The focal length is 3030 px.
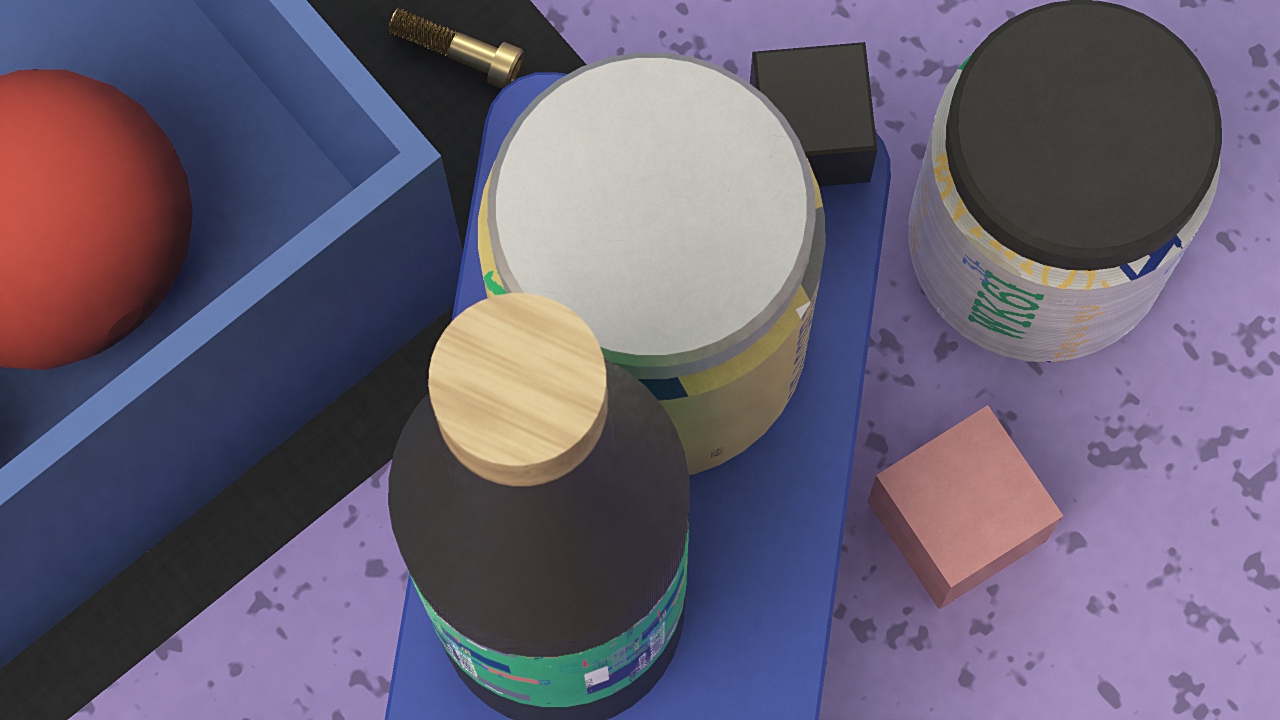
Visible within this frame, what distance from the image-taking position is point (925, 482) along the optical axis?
0.787 meters

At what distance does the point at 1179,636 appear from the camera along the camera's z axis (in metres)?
0.812

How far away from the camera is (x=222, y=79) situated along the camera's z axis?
849mm

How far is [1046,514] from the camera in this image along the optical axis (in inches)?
30.90

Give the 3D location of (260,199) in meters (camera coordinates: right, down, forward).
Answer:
(-0.105, -0.044, 0.840)

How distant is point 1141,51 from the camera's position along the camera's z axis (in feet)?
2.450

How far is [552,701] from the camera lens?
26.80 inches

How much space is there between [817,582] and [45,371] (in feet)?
0.757

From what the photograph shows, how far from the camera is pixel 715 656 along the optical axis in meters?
0.732

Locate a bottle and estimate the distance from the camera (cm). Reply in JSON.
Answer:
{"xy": [543, 514], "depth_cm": 54.8}

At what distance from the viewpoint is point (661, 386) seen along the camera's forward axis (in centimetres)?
65.5

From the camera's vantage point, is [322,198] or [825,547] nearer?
[825,547]

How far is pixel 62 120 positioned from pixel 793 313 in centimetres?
21.6

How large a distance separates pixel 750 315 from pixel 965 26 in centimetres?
24.0

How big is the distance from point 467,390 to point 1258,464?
370 millimetres

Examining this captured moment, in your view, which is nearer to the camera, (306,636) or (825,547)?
(825,547)

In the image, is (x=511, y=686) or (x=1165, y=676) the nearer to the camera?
(x=511, y=686)

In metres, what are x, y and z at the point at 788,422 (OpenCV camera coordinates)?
(0.037, 0.015, 0.746)
